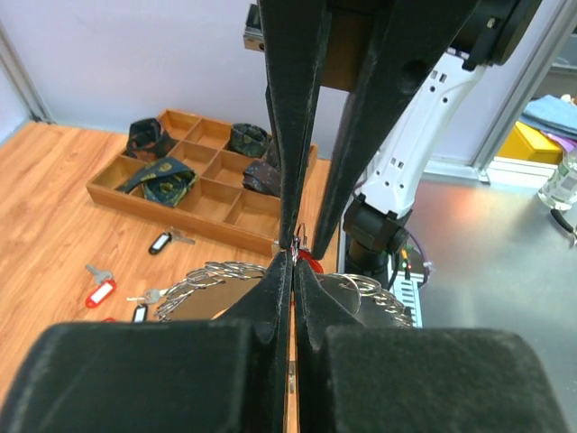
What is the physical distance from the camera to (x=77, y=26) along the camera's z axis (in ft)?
2.201

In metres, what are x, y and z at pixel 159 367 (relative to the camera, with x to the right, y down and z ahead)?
(-0.012, 0.014, 0.032)

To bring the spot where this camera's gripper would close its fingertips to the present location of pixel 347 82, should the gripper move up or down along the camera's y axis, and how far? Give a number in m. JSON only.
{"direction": "up", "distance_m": 0.075}

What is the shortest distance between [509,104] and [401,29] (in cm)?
70.5

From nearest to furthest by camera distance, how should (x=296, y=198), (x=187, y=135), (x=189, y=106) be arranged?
(x=296, y=198) < (x=187, y=135) < (x=189, y=106)

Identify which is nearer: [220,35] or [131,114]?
[220,35]

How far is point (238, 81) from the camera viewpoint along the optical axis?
715 millimetres

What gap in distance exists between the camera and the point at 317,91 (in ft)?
0.366

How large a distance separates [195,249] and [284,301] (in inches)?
20.49

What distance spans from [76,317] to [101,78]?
517mm

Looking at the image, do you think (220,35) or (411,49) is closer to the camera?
(411,49)

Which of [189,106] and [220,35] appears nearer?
[220,35]

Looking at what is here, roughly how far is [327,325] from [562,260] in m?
0.721

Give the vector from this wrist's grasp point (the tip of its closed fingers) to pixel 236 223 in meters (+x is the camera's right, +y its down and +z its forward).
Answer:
(-0.101, -0.012, 0.474)

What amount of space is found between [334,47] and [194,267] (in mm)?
490

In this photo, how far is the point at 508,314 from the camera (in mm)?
543

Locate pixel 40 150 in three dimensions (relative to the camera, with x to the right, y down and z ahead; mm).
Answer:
(-529, -145, 724)

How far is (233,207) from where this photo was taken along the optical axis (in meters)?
0.601

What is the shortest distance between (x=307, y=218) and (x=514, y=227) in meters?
0.396

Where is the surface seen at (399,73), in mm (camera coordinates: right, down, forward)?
(31, -43, 103)

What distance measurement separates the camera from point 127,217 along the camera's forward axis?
0.620 m

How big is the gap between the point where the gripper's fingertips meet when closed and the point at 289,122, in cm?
6.0

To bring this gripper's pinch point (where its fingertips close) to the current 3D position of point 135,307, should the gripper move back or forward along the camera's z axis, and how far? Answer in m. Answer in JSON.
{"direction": "forward", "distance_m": 0.363}

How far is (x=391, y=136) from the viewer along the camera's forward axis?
1.443 feet

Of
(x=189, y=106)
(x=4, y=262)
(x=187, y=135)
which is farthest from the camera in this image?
(x=189, y=106)

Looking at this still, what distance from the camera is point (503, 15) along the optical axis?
32.4 cm

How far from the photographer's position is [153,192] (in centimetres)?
59.9
